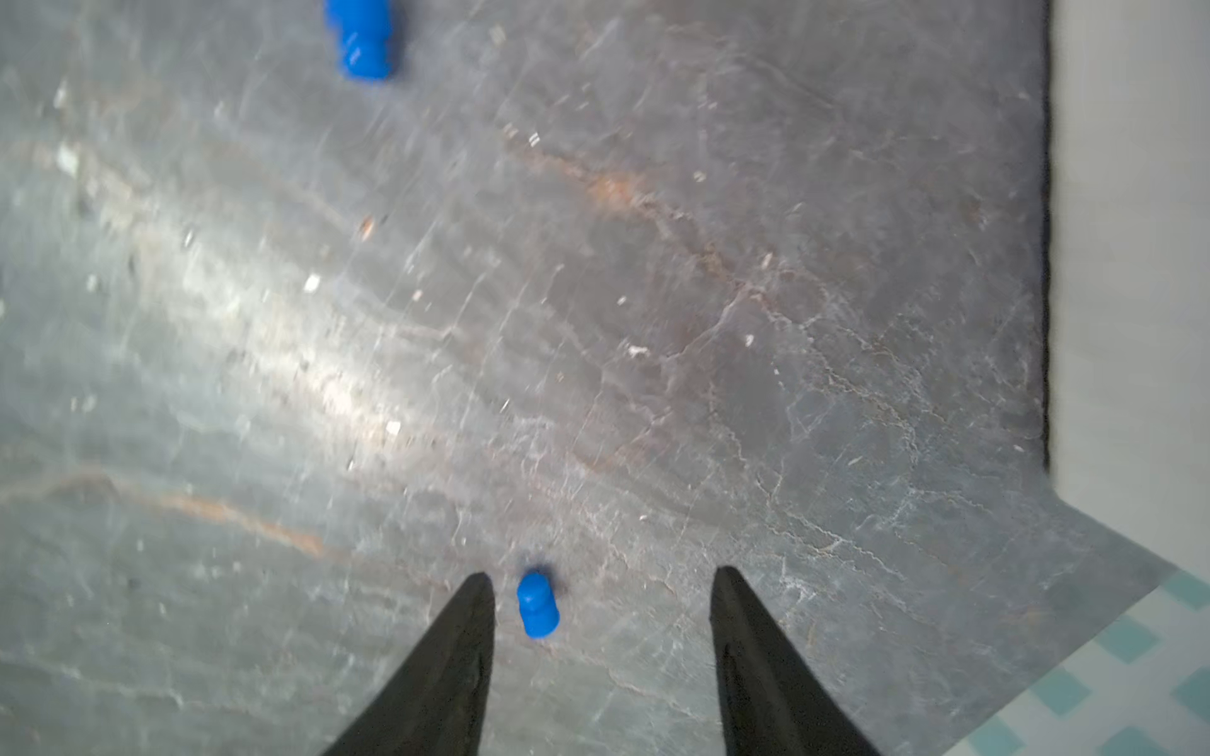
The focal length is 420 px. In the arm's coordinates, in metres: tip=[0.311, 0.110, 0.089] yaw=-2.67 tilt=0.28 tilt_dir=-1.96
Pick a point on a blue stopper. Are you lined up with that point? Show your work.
Blue stopper: pixel (535, 596)
Going straight down, the gripper lands at: (555, 443)
Offset right in the image ≈ -0.010 m
Offset up in the image ≈ -0.061 m
Image right, in the arm's axes = (cos(yaw), sin(yaw)) = (cos(-2.67), sin(-2.67)) = (-0.891, -0.454)
Image up, in the arm's axes = (-sin(yaw), cos(yaw)) = (0.454, -0.891)
Move = offset right × image right + offset up × image up = -0.010 × (-0.891, -0.454) + (-0.061) × (0.454, -0.891) = (-0.019, 0.059) m
Target = tip + move = (0.311, 0.110) + (-0.019, 0.059) = (0.292, 0.169) m
Distance to move = √((-0.019)² + 0.059²) = 0.062 m
Lined up (within 0.02 m)? 0.062 ≥ 0.02, so no
